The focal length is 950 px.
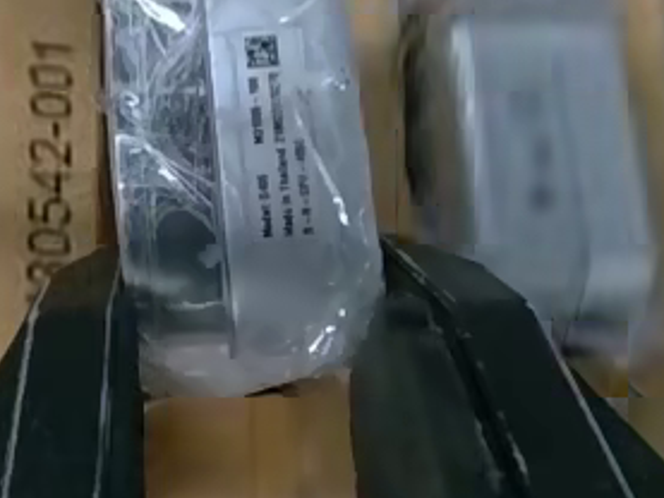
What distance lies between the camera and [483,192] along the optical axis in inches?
4.67

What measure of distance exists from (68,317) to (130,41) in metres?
0.034

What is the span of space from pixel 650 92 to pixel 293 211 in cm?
7.4

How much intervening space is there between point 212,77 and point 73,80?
1.32 inches

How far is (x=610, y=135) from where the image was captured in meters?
0.125

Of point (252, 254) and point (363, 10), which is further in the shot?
point (363, 10)

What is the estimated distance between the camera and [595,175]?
0.123 m

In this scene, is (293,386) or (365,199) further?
(293,386)

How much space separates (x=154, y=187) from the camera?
0.288 ft

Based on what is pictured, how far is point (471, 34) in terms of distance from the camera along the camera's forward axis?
0.125 meters

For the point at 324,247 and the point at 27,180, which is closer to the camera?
the point at 324,247

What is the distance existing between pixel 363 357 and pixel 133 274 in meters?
0.023

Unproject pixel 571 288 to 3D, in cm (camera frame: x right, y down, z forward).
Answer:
(2.7, 0.4, 11.8)

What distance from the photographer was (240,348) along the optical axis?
8.6 centimetres

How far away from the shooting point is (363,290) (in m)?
0.088

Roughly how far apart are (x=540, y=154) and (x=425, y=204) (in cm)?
1.5

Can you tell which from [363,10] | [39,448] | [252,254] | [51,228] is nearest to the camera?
[39,448]

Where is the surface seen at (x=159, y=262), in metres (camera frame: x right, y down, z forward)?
(-0.016, 0.001, 0.086)

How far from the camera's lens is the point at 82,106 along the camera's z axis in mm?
118

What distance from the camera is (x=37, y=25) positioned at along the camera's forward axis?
12.0 centimetres

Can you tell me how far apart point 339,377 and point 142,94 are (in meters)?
0.044

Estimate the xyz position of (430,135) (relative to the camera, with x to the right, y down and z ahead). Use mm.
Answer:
(12, -15, 127)

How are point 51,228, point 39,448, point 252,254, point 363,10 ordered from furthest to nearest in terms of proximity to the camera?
point 363,10
point 51,228
point 252,254
point 39,448
